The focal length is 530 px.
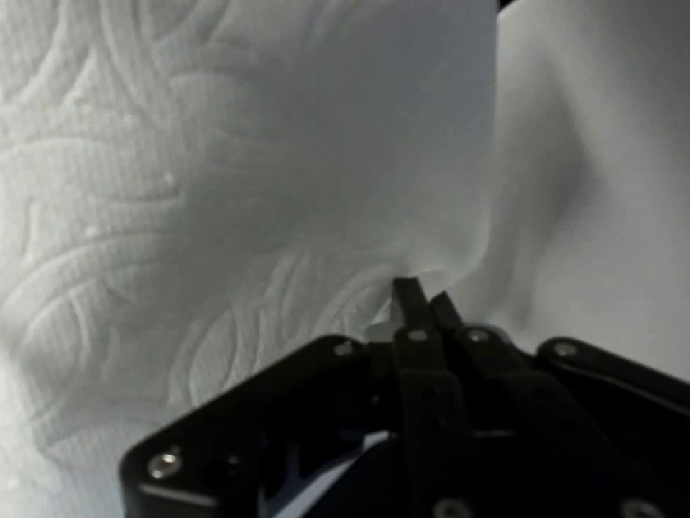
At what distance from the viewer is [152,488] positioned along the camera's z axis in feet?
0.259

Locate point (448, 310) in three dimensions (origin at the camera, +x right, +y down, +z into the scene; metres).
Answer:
(0.029, 0.014, 0.149)

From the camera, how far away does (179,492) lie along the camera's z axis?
8.0 centimetres

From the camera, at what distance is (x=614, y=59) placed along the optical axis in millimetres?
178

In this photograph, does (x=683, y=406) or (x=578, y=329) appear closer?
(x=683, y=406)

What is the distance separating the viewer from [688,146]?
0.178 metres

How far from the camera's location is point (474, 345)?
12.6cm

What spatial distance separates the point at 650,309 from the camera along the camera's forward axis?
0.185m

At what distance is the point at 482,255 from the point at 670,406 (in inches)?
3.41

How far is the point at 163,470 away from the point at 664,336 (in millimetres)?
172

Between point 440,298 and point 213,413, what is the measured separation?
3.07 inches

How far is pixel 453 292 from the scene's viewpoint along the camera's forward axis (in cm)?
19.3

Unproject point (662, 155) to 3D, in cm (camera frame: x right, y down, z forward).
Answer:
(10.4, -3.4, 17.9)

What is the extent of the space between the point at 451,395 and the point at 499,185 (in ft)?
0.354

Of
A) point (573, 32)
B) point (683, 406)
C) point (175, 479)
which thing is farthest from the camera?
point (573, 32)

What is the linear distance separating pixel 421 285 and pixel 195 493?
0.101 metres

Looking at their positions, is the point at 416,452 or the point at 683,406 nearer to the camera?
the point at 416,452

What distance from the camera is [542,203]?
0.186 metres

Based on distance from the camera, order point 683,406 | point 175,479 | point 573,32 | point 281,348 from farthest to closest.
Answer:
point 573,32 → point 281,348 → point 683,406 → point 175,479

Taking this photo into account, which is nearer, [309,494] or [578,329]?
[309,494]

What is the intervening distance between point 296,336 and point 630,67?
0.456 ft

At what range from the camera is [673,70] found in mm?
176

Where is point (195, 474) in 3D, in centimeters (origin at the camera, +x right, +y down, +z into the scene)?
(-2.4, 3.4, 8.3)
